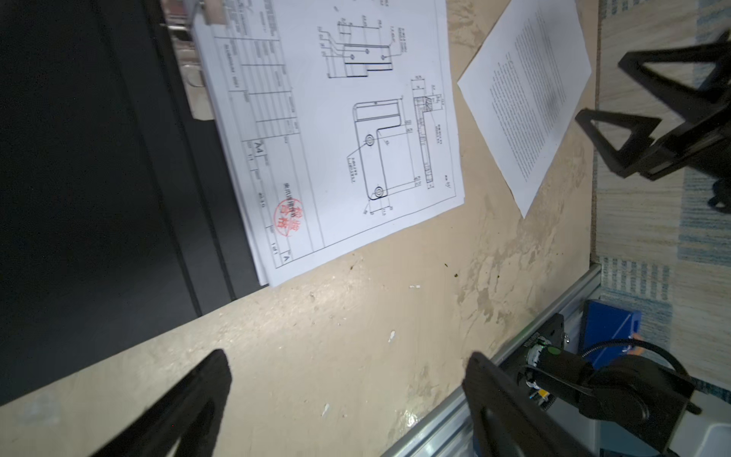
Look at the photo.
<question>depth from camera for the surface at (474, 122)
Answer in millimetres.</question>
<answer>About 281 mm.</answer>
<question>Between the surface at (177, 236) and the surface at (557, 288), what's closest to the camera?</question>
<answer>The surface at (177, 236).</answer>
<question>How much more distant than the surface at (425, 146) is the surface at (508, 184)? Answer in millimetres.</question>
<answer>About 90 mm.</answer>
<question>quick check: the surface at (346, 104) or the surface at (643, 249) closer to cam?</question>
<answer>The surface at (346, 104).</answer>
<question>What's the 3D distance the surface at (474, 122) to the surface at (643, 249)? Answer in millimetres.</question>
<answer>About 494 mm.</answer>
